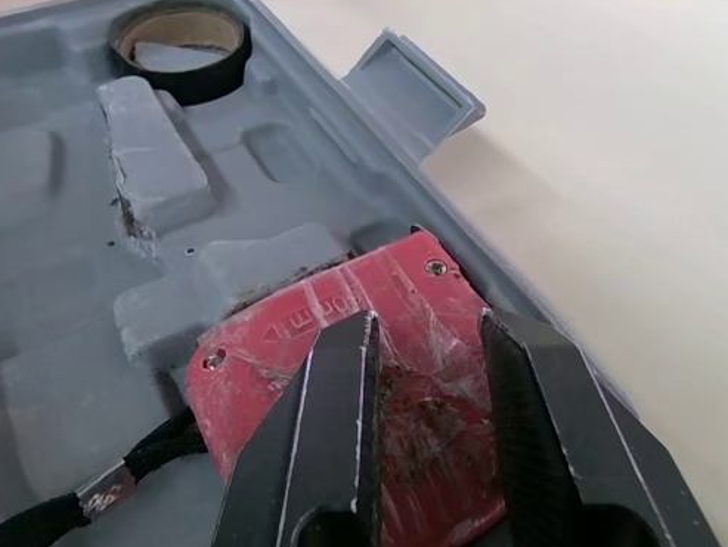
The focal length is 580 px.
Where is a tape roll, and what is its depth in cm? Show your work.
Position in the image: (188, 46)
Edges: (111, 53), (250, 53)
Size in the image = 250 − 111 = 139 px
True size ≈ 4.1 cm
Distance = focal length × true size ÷ size in the image = 580 × 4.1 ÷ 139 = 17.1 cm
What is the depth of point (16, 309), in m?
0.133
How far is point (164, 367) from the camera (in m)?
0.121
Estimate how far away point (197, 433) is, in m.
0.110
